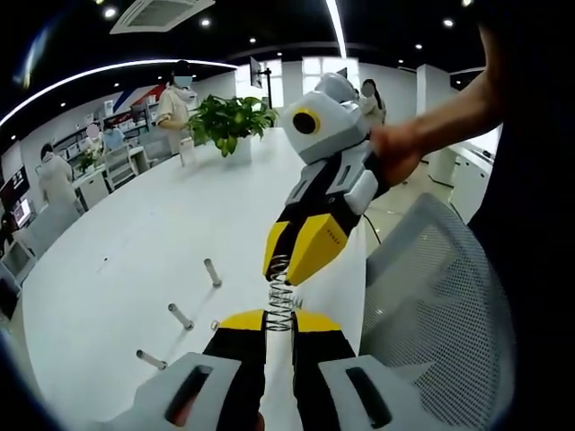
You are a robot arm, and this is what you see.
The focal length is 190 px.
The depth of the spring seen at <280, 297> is 0.123 m.
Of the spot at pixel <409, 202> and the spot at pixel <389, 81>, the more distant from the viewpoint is the spot at pixel <389, 81>.
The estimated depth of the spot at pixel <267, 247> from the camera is 0.148 m.
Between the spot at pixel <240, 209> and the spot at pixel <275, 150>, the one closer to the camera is the spot at pixel <240, 209>.
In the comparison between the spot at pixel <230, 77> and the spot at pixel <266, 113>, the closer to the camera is the spot at pixel <266, 113>.
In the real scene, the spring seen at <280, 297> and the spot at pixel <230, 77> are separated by 6.682 m, point to point.
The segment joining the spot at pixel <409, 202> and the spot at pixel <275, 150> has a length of 2.008 m.
